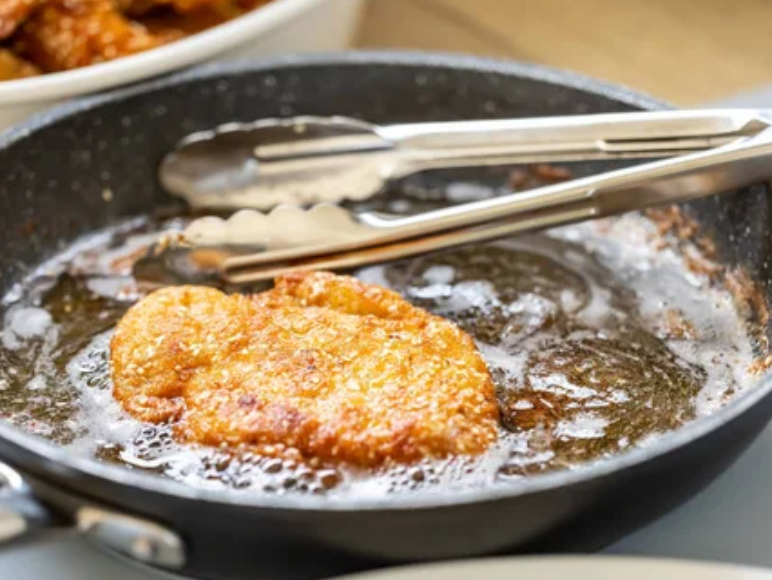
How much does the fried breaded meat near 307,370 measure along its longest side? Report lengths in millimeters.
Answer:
114 millimeters
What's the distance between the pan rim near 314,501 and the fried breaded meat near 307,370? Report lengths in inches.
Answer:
3.5 inches
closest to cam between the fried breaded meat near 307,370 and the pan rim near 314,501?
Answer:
the pan rim
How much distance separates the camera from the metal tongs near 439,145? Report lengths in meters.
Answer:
0.723 meters
